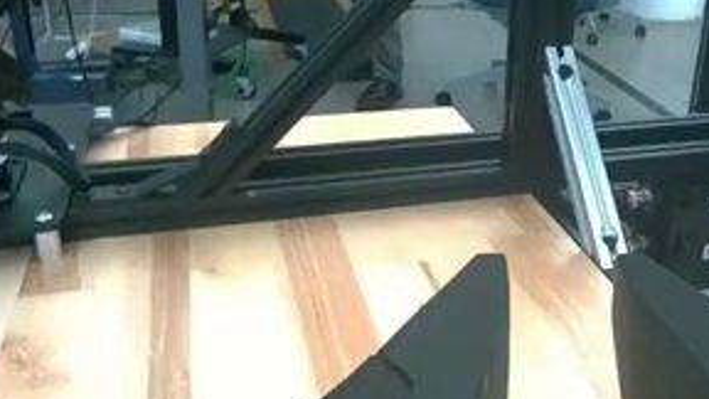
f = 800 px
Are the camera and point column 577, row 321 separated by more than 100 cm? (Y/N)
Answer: N
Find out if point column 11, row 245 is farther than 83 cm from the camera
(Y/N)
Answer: N
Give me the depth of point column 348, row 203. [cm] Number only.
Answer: 54.6
